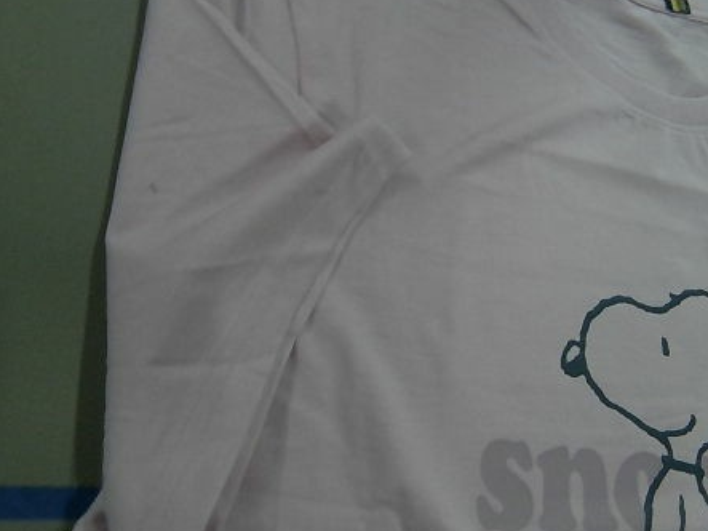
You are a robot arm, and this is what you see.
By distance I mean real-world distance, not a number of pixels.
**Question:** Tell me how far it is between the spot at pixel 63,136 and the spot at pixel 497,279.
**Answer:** approx. 178 mm

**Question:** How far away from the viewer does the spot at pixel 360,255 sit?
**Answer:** approx. 293 mm

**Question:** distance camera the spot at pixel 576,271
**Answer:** approx. 333 mm

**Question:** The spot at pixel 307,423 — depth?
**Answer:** approx. 272 mm

